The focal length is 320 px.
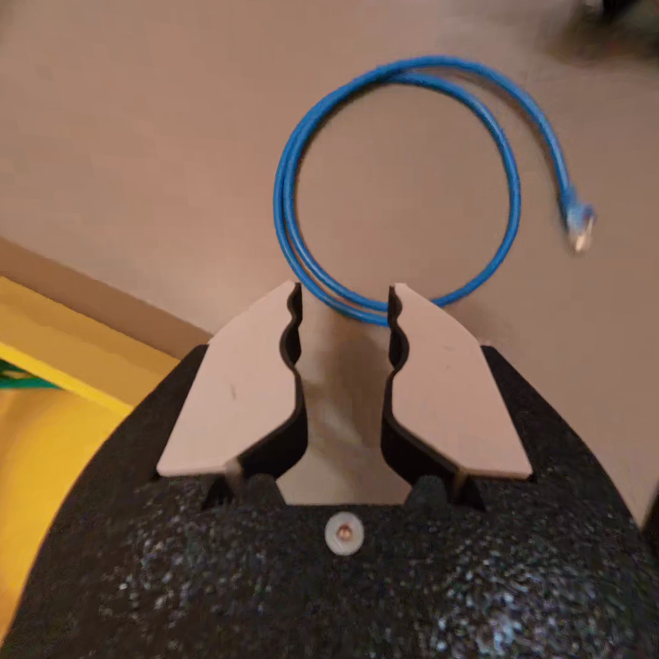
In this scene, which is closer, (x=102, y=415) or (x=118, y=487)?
(x=118, y=487)

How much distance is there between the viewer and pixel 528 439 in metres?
0.07

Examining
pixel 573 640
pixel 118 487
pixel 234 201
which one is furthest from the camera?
pixel 234 201

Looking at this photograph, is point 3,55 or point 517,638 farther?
point 3,55

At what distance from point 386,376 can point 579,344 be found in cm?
12.6

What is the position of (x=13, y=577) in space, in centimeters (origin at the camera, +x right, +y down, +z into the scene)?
(-19.1, 14.9, 21.5)

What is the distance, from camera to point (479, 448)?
0.07 m

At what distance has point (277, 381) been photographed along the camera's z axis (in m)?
0.08

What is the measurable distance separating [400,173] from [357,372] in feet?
0.43

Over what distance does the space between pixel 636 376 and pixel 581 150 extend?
5.91 inches

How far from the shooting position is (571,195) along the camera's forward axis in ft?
0.61

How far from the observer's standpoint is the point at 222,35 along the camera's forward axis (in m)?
0.20

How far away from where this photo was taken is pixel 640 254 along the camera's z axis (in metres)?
0.19

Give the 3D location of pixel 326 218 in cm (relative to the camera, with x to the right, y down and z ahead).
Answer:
(-0.1, -7.3, 20.3)

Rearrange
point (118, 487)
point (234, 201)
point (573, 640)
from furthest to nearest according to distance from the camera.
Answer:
point (234, 201) → point (118, 487) → point (573, 640)

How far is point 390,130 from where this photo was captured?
0.656 feet

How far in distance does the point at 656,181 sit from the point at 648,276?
6.3 cm

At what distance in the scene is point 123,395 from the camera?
0.11 metres

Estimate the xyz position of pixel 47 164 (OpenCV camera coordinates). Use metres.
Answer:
(-0.179, -0.106, 0.210)

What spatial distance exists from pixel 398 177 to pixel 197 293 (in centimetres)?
14.9

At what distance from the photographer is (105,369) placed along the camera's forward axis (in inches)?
5.08

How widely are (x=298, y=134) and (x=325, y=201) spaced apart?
0.04 metres

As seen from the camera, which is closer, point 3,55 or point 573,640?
point 573,640
